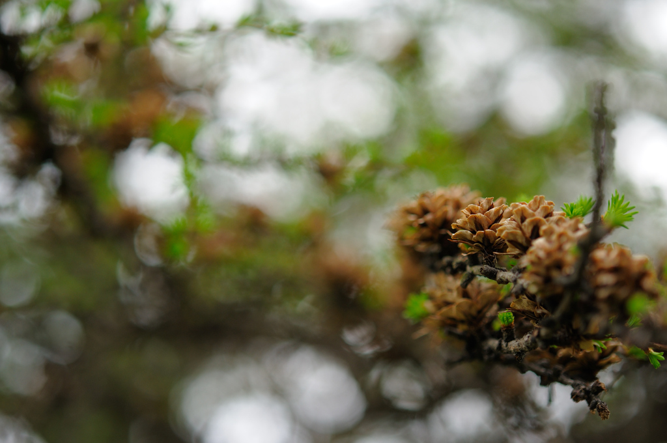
**How long is the brown pine cone at 578,359 physically? Report lengths in cm.**
The longest measurement of the brown pine cone at 578,359 is around 2.3 centimetres.

